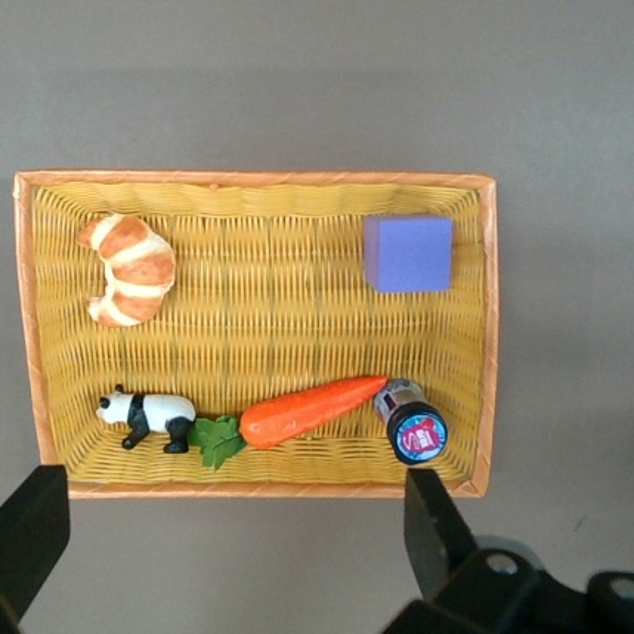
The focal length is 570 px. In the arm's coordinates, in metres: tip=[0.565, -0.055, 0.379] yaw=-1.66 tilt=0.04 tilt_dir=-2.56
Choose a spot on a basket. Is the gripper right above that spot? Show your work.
Basket: at (272, 312)
Where the gripper would land: (252, 305)
Error right in the image ≈ 0.019 m
Error up in the image ≈ -0.007 m
Image right, in the arm's axes = (cos(yaw), sin(yaw)) = (cos(-1.66), sin(-1.66)) = (-0.089, -0.996)
Image up, in the arm's axes = (-sin(yaw), cos(yaw)) = (0.996, -0.089)
Move = error right × image right + error up × image up = 0.019 × (-0.089, -0.996) + (-0.007) × (0.996, -0.089) = (-0.009, -0.018) m
Target = tip + move = (0.565, -0.055) + (-0.009, -0.018) = (0.556, -0.073) m
Distance to move = √((-0.009)² + (-0.018)²) = 0.02012 m
Lined up (within 0.02 m)? 0.02012 ≥ 0.02, so no
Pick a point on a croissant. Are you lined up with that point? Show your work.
Croissant: at (138, 257)
Where the gripper would land: (252, 305)
Error right in the image ≈ -0.095 m
Error up in the image ≈ 0.051 m
Image right, in the arm's axes = (cos(yaw), sin(yaw)) = (cos(-1.66), sin(-1.66)) = (-0.089, -0.996)
Image up, in the arm's axes = (-sin(yaw), cos(yaw)) = (0.996, -0.089)
Move = error right × image right + error up × image up = -0.095 × (-0.089, -0.996) + 0.051 × (0.996, -0.089) = (0.059, 0.090) m
Target = tip + move = (0.565, -0.055) + (0.059, 0.090) = (0.624, 0.035) m
Distance to move = √(0.059² + 0.090²) = 0.108 m
Lined up (within 0.02 m)? 0.108 ≥ 0.02, so no
